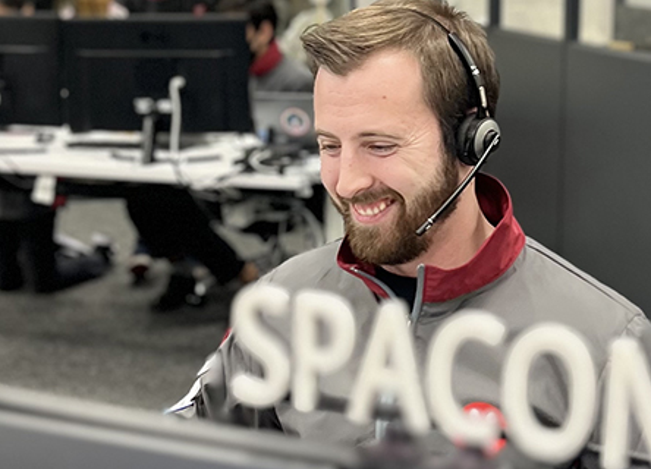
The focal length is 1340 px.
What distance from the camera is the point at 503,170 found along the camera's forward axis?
521 cm

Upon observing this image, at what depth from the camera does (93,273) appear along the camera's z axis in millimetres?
5396

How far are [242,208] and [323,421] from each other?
4.22 m

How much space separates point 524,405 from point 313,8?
6458 mm

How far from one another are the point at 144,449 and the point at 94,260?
196 inches

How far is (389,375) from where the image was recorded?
1.98 ft

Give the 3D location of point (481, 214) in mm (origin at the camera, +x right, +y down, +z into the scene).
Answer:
(177, -22, 1521)

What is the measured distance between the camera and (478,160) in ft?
4.56

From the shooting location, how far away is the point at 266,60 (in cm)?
464

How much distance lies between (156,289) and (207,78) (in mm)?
1341

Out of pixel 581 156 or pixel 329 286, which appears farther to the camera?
pixel 581 156

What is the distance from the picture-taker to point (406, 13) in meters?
1.40

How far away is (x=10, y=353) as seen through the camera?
176 inches

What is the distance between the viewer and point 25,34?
4.29m

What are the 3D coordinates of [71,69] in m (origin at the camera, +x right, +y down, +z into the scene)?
(-0.81, -0.52, 4.30)

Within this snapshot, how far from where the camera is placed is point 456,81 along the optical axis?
1.40m

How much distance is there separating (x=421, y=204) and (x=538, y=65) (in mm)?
3616

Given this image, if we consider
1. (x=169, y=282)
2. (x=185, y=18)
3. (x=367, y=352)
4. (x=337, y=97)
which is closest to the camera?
(x=367, y=352)

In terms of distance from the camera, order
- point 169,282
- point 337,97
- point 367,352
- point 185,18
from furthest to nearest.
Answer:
1. point 169,282
2. point 185,18
3. point 337,97
4. point 367,352

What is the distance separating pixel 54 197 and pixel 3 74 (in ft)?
1.45

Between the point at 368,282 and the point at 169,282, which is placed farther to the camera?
the point at 169,282

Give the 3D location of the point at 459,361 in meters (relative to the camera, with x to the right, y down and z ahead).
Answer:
(0.13, 0.12, 1.29)

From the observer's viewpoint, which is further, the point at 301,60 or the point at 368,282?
the point at 301,60
